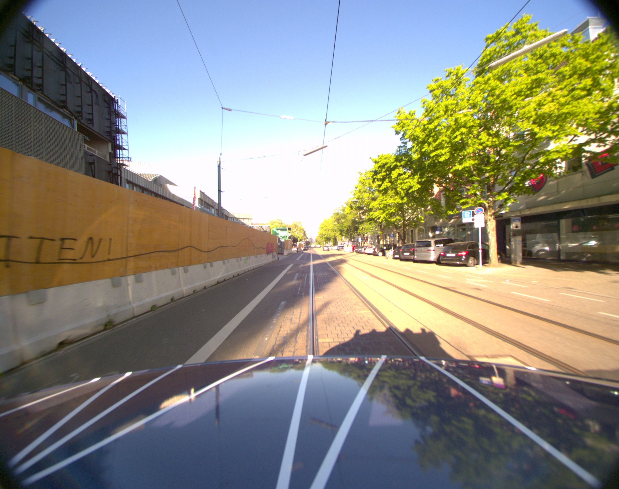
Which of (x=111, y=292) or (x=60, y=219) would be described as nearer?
(x=60, y=219)

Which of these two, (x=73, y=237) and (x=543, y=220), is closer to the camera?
(x=73, y=237)

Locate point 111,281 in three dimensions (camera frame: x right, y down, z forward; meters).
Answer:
(-4.33, 0.75, 4.73)

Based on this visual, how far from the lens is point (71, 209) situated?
3.86 metres

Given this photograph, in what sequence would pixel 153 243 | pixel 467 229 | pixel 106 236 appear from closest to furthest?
pixel 106 236 < pixel 153 243 < pixel 467 229

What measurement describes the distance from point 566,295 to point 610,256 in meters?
7.92

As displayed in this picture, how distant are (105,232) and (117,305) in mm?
1621

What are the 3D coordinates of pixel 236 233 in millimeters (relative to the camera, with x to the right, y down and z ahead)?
(-4270, -784, 12515)

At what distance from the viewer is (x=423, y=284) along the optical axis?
9.01m

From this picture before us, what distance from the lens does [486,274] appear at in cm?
1173

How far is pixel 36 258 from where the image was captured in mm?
3394

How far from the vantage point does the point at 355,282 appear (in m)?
9.77

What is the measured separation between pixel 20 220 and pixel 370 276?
37.4ft

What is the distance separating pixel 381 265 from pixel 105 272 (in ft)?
55.9

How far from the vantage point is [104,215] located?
449 cm

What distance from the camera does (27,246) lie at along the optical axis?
327 cm

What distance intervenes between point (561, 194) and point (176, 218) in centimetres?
2027

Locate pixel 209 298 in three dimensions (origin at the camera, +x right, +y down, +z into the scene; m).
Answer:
(-3.54, 1.79, 7.62)

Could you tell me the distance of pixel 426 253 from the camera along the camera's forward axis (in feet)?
52.8

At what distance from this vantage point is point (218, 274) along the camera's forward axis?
9.92 metres

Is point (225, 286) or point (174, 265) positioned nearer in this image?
point (174, 265)

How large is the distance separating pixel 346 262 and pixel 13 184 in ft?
64.5

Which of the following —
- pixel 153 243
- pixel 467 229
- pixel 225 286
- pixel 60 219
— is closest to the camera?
pixel 60 219
